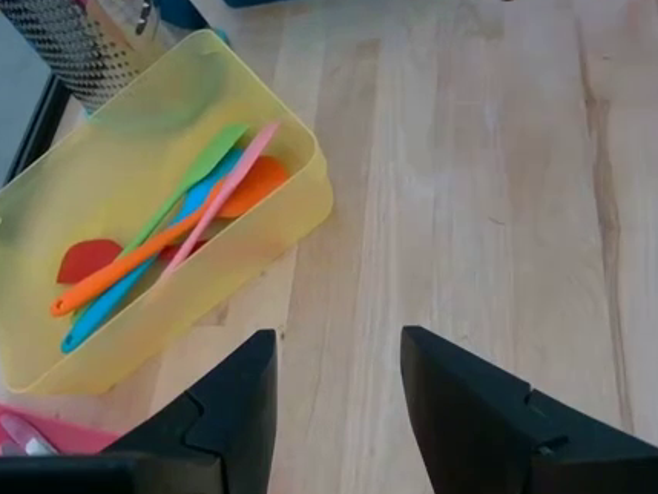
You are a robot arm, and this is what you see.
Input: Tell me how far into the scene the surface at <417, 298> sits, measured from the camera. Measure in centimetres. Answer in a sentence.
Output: The surface at <417, 298> lies at roughly 31.1 cm from the camera.
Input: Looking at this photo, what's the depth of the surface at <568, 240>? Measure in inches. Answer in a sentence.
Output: In this image, the depth of the surface at <568, 240> is roughly 11.8 in.
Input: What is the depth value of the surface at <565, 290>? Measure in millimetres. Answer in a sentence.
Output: The depth of the surface at <565, 290> is 288 mm.
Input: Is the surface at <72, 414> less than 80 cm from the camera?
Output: yes
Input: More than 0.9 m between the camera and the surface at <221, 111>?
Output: no
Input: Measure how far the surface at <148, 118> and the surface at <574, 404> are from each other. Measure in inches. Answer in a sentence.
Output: The distance separating the surface at <148, 118> and the surface at <574, 404> is roughly 14.8 in.
